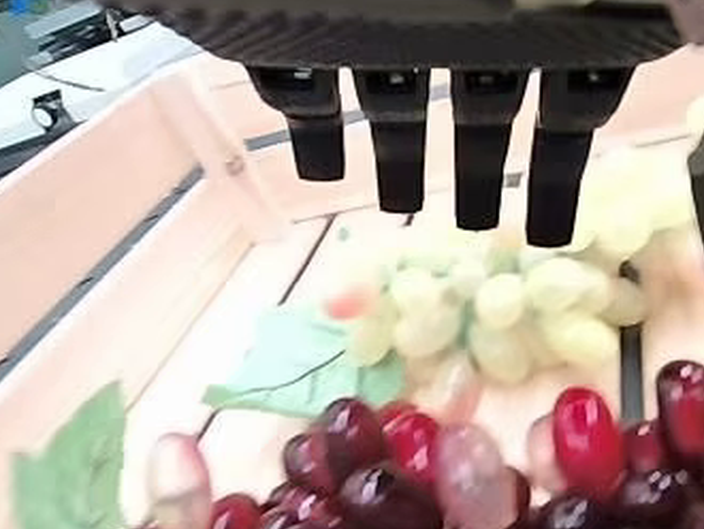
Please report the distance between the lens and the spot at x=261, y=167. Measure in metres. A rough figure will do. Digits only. 0.43
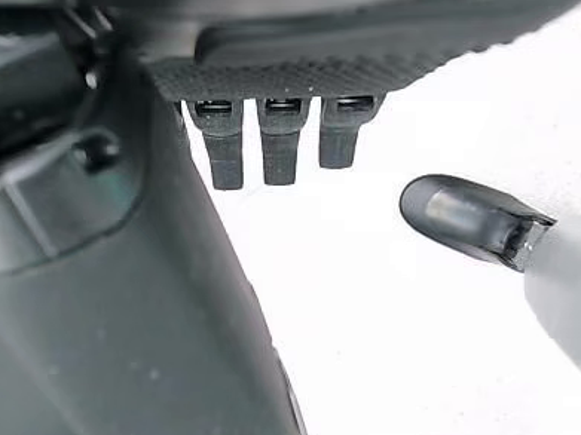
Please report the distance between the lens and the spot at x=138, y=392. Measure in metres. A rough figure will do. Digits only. 0.06
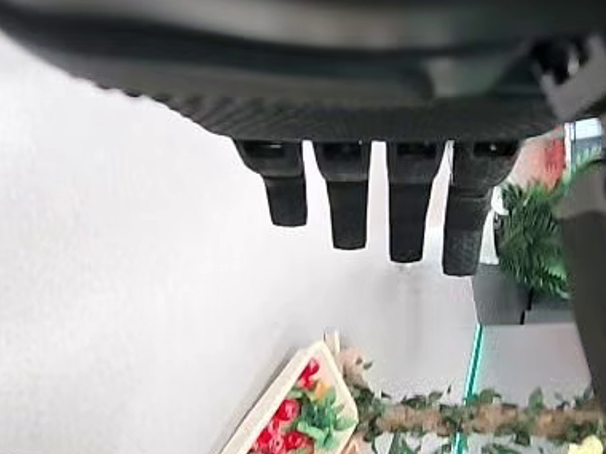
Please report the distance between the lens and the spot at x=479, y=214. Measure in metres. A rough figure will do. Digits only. 0.14
